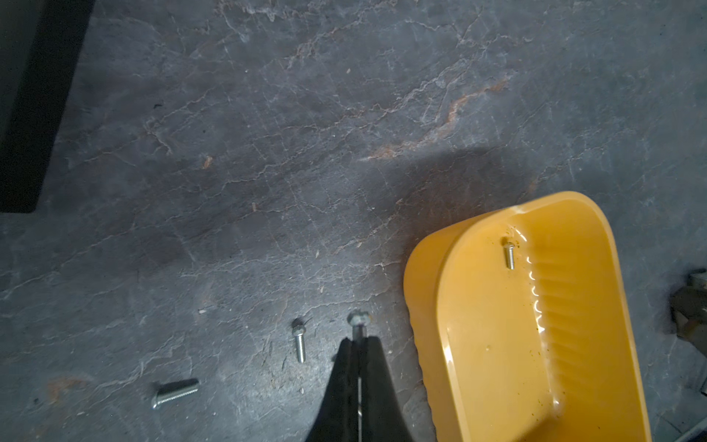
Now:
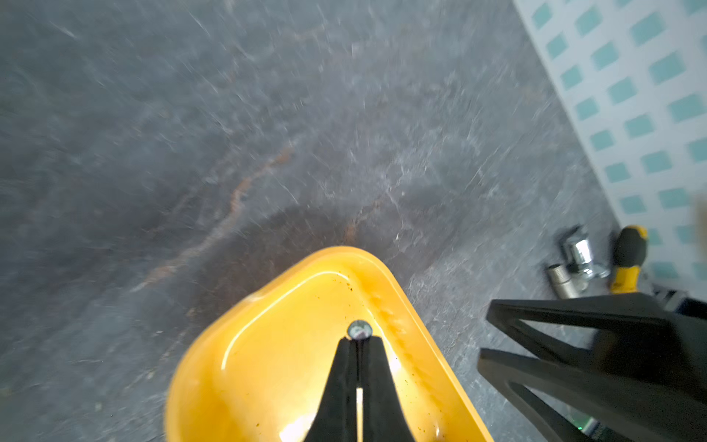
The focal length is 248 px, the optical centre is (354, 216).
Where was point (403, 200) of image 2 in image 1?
[578, 176]
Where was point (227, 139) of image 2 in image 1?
[458, 47]
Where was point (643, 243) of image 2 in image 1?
out of view
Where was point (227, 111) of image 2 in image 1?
[464, 19]
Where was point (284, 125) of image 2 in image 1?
[505, 56]
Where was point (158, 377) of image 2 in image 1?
[365, 249]
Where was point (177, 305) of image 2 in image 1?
[390, 190]
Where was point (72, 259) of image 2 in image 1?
[321, 108]
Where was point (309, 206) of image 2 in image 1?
[507, 145]
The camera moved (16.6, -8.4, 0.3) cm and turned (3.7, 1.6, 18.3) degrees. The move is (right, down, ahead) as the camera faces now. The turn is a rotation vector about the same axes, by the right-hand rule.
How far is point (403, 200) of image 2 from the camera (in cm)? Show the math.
Same point in image 1: (578, 176)
Lens distortion: small
Corrected for the turn = (578, 176) rotated by (-3.7, -1.6, -18.3) degrees = (542, 128)
Shift in x = 542 - 403 = 139 px
Pixels from centre = 542 - 354 = 188 px
Depth = (focal length * move right - pixels from centre * move ahead) / shift = (248 * 16.6 - 188 * 0.3) / 139 = (4116.8 - 56.4) / 139 = 4060.4 / 139 = 29.2 cm
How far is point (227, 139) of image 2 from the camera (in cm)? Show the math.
Same point in image 1: (458, 47)
Lens distortion: small, but non-square pixels can throw off triangulation
Depth by eye ≈ 23.9 cm
